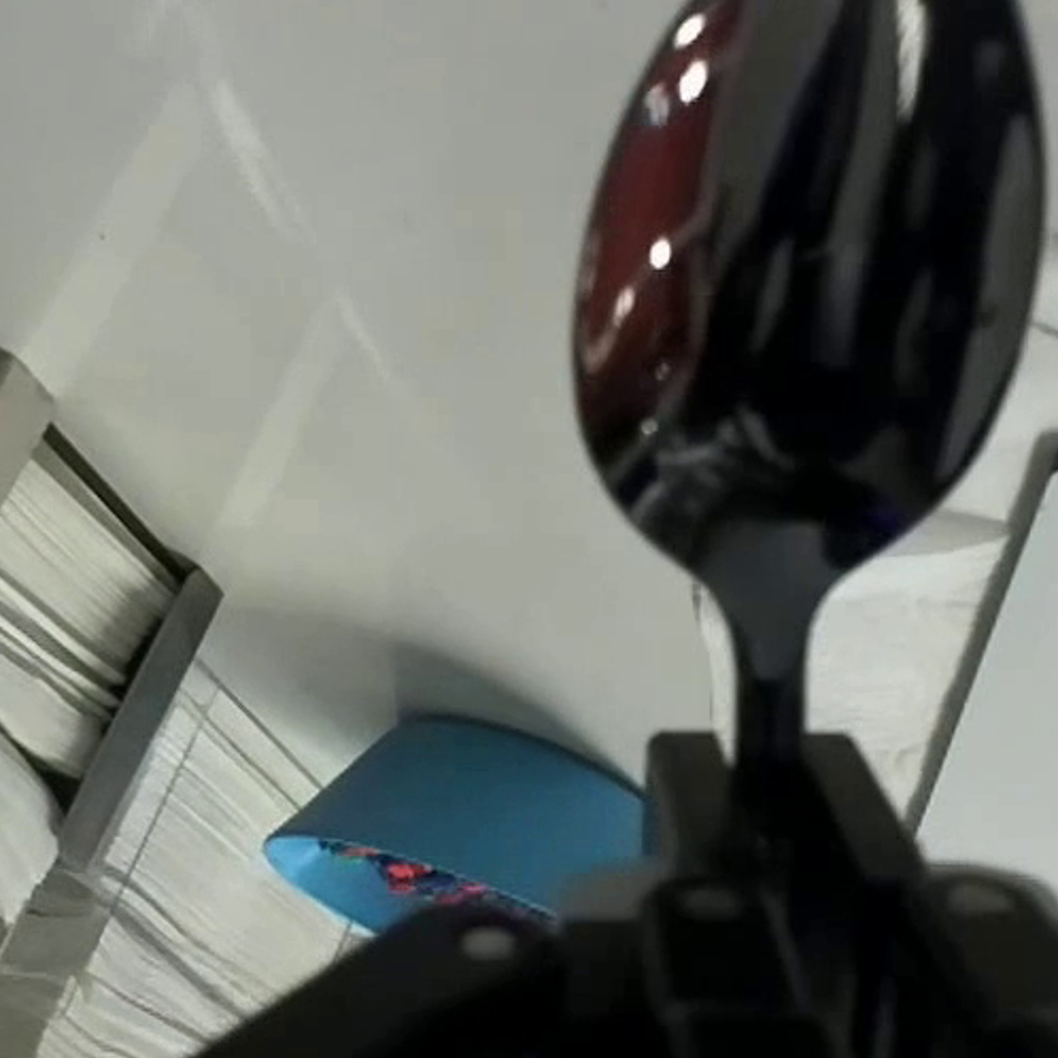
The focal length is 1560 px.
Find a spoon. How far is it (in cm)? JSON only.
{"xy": [808, 258], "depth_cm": 13.9}
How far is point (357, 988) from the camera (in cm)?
11.7
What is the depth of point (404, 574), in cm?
48.1
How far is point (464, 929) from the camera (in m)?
0.12
